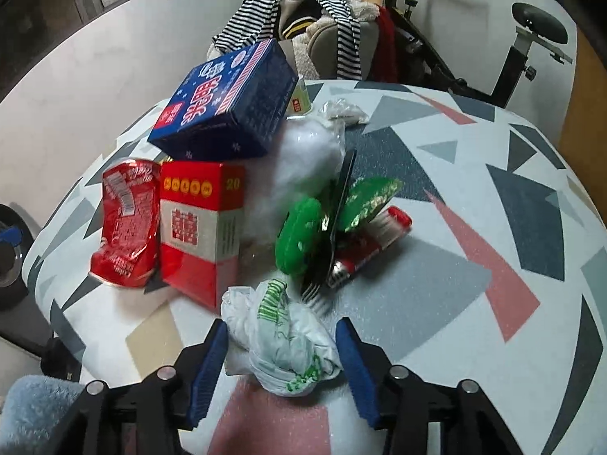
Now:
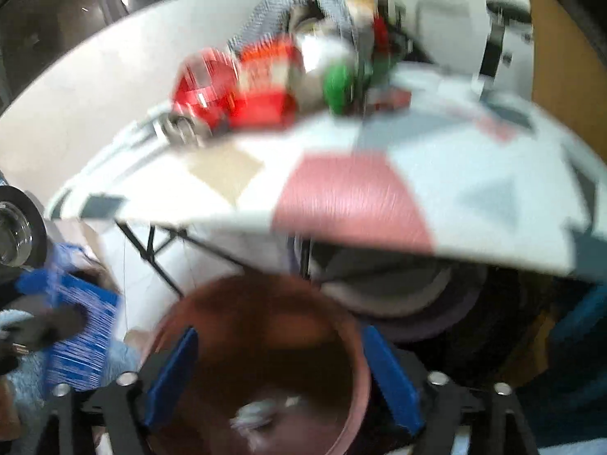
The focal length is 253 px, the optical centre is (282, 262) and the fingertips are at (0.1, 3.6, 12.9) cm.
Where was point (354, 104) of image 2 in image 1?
[321, 266]
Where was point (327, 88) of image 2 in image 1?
[280, 258]
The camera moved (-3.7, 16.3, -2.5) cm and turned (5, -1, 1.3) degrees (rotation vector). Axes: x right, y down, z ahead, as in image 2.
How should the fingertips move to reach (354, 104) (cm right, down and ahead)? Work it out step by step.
Match in image 1: (321, 266)
Lens distortion: too large to triangulate
Estimated depth ≈ 18.1 cm
Right of the camera ≈ 6.3 cm
Down from the camera ≈ -13.7 cm
From the fingertips = (right, down, depth) − fingertips = (6.3, -13.7, 18.1) − (0.1, 3.6, 12.9) = (6.2, -17.3, 5.2) cm
Would the fingertips close on that exact spot? no
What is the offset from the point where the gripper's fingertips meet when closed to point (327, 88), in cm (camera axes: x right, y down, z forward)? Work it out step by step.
Match in image 1: (280, 258)
Lens distortion: too large to triangulate
Estimated depth ≈ 17.6 cm
Right of the camera ≈ 3.9 cm
Down from the camera ≈ -14.9 cm
From the fingertips = (right, down, depth) − fingertips = (3.9, -14.9, 17.6) − (0.1, 3.6, 12.9) = (3.8, -18.5, 4.7) cm
Would the fingertips close on that exact spot? no
